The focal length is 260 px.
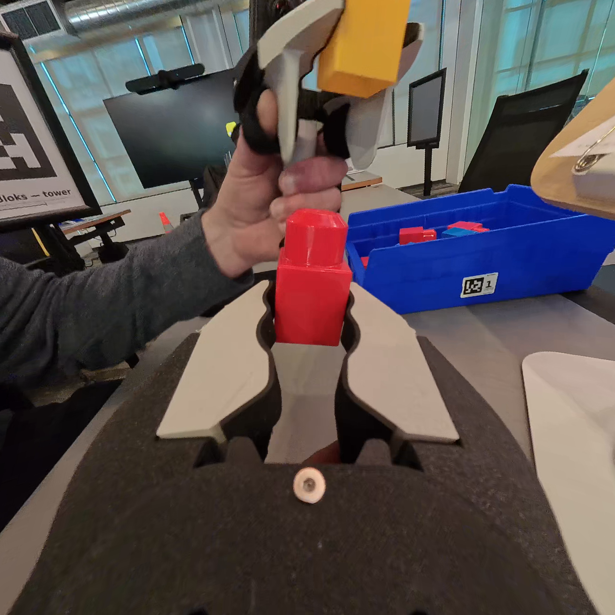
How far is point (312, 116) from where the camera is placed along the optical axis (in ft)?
0.65

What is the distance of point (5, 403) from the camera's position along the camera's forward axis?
0.43 metres

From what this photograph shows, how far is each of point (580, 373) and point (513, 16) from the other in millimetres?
5786

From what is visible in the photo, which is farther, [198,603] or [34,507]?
[34,507]

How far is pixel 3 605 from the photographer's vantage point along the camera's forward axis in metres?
0.16

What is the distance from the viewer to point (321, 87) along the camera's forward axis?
0.450 feet

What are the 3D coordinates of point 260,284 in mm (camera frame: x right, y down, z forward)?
(-22, -11, 121)

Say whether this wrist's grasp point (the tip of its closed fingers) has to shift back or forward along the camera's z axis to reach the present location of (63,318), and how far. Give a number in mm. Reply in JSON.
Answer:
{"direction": "forward", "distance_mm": 97}

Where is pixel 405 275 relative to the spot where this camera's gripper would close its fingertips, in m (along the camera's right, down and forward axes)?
(0.118, -0.028, 0.171)

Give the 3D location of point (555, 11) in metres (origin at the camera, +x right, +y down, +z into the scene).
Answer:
(3.341, -3.997, 3.479)

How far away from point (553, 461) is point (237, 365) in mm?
229

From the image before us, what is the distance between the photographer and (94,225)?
7.915 feet

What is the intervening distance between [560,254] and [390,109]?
5.17 meters

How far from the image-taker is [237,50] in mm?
3779

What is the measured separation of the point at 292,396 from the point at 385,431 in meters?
0.21

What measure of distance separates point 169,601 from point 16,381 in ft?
1.07

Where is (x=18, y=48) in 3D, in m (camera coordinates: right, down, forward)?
(-0.532, -0.477, 0.476)

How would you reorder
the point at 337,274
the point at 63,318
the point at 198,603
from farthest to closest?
the point at 63,318
the point at 337,274
the point at 198,603

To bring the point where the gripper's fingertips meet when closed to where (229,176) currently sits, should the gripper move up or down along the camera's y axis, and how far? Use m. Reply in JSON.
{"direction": "up", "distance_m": 0.098}

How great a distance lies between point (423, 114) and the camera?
4.788 ft

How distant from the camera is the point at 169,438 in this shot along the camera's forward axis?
0.06 m

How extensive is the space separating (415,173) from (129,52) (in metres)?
4.77

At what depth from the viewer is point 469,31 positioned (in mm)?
3512

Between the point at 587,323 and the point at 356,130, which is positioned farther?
the point at 587,323

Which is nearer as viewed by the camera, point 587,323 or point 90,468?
point 90,468

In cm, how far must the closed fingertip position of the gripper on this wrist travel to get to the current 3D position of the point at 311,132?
13.6

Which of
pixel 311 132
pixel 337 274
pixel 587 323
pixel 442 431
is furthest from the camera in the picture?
pixel 587 323
